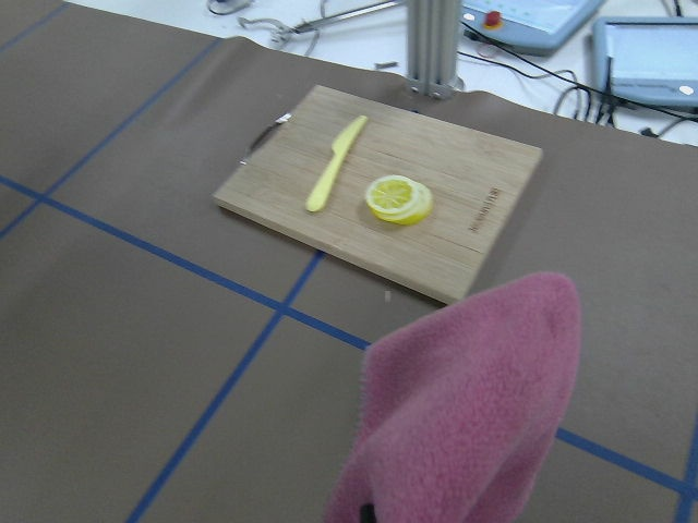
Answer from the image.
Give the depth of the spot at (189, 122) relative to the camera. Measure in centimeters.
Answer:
That's 74.1 cm.
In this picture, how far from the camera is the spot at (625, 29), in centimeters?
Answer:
87.3 cm or so.
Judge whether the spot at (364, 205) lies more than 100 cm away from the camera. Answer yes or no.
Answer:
no
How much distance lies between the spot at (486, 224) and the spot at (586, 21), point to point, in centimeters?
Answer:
Roughly 63.7 cm.
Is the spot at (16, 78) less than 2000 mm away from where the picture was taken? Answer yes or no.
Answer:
yes
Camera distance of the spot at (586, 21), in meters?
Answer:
Looks like 0.943 m.
